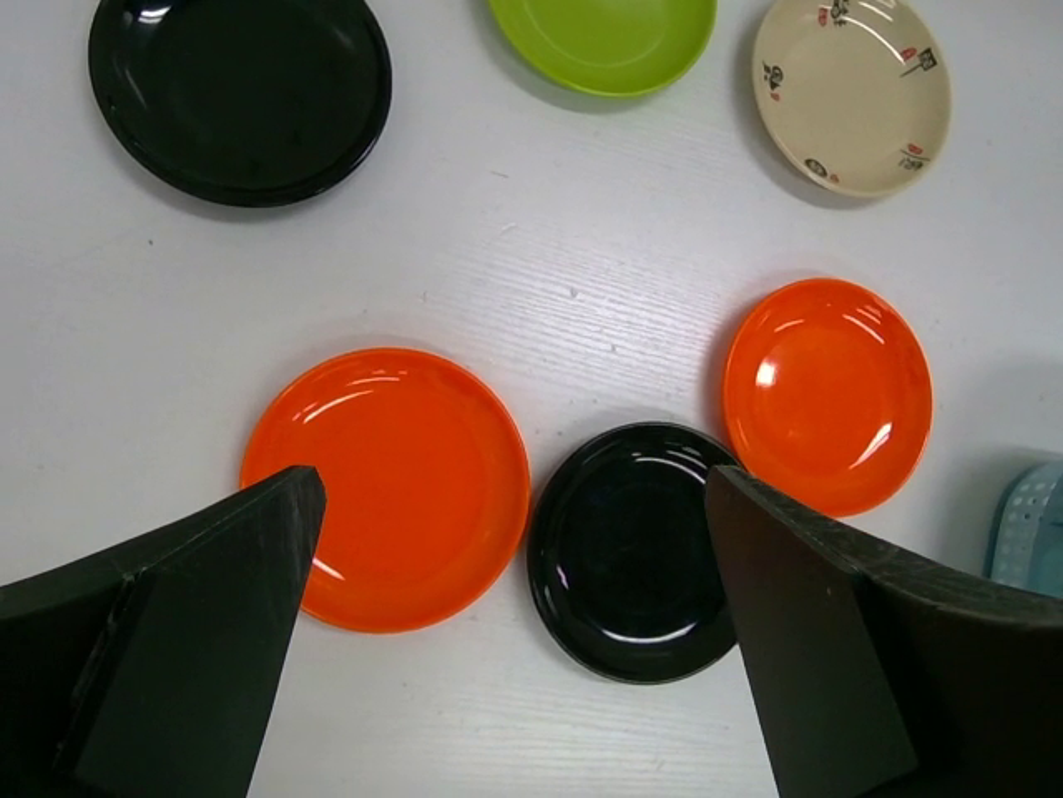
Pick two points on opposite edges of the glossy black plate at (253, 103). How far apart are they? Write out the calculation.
Real size ~ 14.5 cm
Opposite edges: (98, 103), (389, 103)
Size in pixels = 389 - 98 = 291 px
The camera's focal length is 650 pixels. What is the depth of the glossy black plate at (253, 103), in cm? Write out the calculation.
Depth = focal length * real size / size in pixels = 650 * 14.5 / 291 = 32.4 cm
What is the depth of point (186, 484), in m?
0.34
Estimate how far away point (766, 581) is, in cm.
11.4
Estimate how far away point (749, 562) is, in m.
0.12
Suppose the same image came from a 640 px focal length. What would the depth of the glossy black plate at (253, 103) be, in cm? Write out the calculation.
Depth = focal length * real size / size in pixels = 640 * 14.5 / 291 = 31.9 cm
